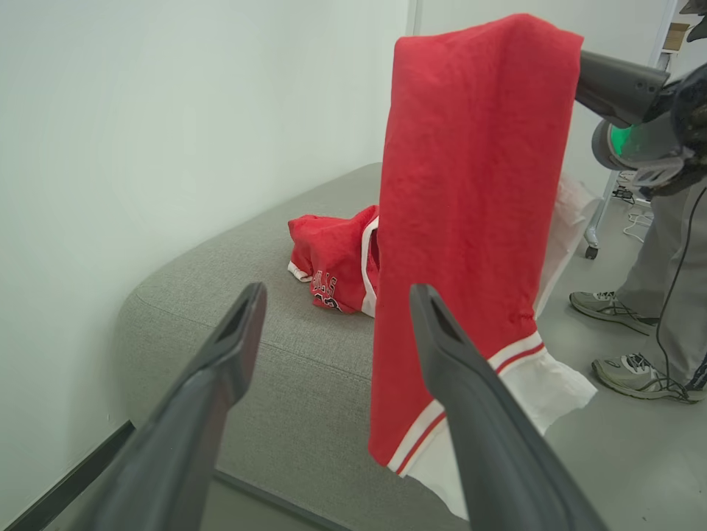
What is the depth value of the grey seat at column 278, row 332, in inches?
The camera is 16.4 inches from the grey seat at column 278, row 332.
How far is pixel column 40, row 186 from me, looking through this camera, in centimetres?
The camera is 39.6 centimetres from pixel column 40, row 186.
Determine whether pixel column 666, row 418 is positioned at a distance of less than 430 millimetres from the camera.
no
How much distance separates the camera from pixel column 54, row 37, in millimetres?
Looks like 373 millimetres.
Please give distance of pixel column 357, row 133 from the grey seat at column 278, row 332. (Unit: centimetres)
My estimate is 111.8 centimetres.
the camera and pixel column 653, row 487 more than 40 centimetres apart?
yes
